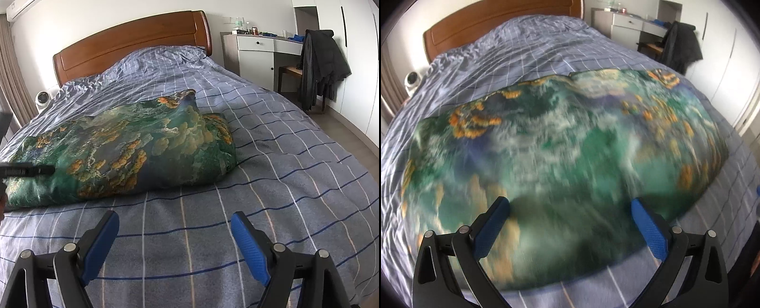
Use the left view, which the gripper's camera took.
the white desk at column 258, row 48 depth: 138 cm
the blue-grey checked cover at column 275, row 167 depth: 25 cm
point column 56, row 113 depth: 84 cm
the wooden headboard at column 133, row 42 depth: 151 cm
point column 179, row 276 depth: 14 cm
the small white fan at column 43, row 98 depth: 170 cm
